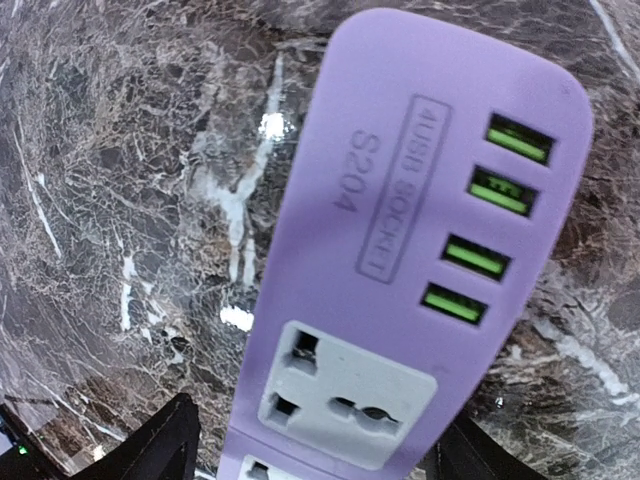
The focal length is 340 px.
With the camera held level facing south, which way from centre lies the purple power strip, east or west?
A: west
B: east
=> A
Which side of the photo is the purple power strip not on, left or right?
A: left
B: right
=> A
